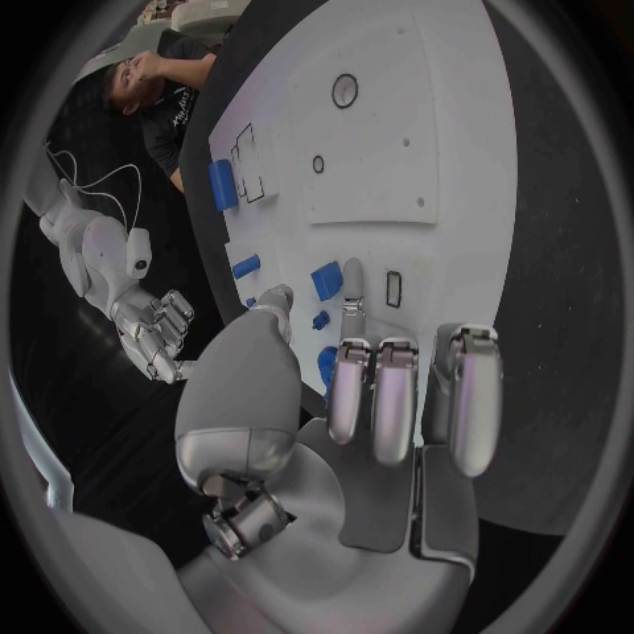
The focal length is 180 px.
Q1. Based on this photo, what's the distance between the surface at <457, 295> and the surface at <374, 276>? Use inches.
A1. Straight line: 2.5 inches.

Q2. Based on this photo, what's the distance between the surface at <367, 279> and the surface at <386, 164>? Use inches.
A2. Straight line: 2.8 inches.

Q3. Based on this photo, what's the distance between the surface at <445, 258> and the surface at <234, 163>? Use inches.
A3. Straight line: 9.9 inches.

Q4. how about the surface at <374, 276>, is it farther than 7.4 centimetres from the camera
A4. yes

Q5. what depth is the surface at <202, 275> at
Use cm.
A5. The surface at <202, 275> sits about 90.6 centimetres away.

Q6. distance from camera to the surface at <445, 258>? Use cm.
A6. Approximately 9.9 centimetres.

